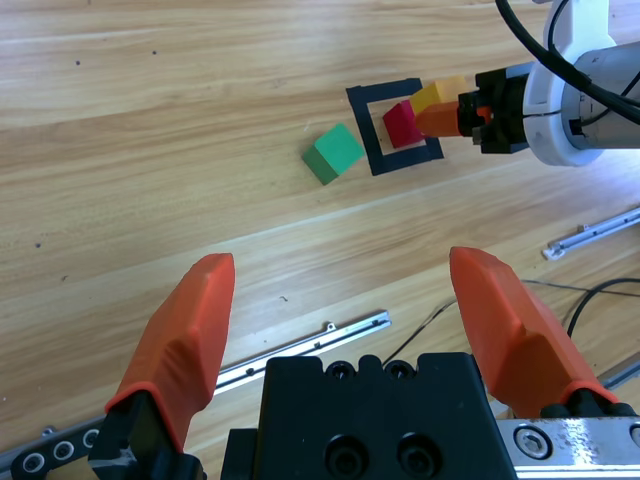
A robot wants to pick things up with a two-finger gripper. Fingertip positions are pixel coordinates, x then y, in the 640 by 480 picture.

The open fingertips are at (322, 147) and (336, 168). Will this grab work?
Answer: No

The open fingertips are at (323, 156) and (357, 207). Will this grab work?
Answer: No

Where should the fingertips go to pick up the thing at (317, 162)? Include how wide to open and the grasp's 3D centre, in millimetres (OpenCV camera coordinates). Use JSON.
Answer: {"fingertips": [[305, 125], [352, 190]], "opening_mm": 84, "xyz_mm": [11, -88, 411]}

